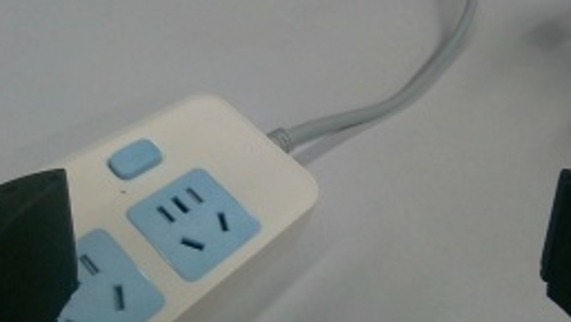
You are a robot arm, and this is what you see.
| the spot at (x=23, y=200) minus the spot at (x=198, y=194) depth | -10.3 centimetres. |
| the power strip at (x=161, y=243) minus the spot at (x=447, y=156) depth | -10.4 centimetres. |
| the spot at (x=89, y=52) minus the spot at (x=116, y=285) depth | 10.1 centimetres. |
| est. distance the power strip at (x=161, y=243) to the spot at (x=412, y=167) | 14.2 centimetres. |
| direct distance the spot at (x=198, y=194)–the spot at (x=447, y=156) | 14.8 centimetres. |
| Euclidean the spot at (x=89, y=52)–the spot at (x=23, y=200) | 19.6 centimetres. |
